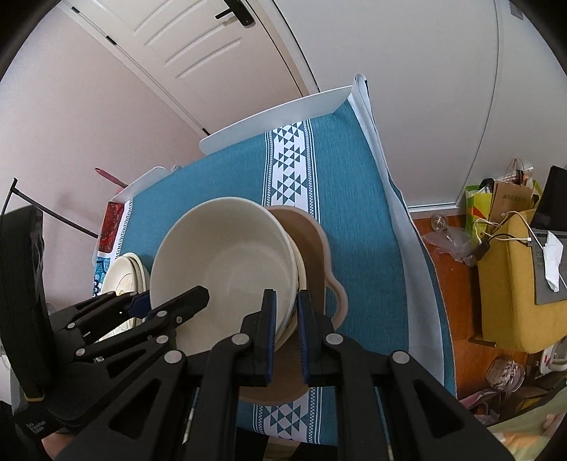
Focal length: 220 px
Operator: Please report the distance between the lens and the cream bowl at (227, 262). Measure in centimetres. Roughly is fine. Reply in plain English.
Robot: It's roughly 16cm from the lens.
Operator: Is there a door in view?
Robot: Yes, there is.
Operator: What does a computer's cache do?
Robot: A cache keeps frequently used data close at hand so it can be reached faster.
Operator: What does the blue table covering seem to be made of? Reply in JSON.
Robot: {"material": "fabric"}
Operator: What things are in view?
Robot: Black gripper, cream bowls, tablecloth, door, cluttered items
Operator: How far does the spot at pixel (349, 103) sit from the cream bowl at (227, 262) in centimetres? Roughly is fine. Reply in plain English.
Robot: Roughly 24cm.
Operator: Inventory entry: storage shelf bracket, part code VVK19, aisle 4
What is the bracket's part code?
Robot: The bracket's part code is VVK19.
Operator: If you measured straight from the spot at pixel (424, 318) to the spot at pixel (102, 231) with a ruler, what would you get in centimetres? Roughly is fine. Reply in plain English.
Robot: 64cm
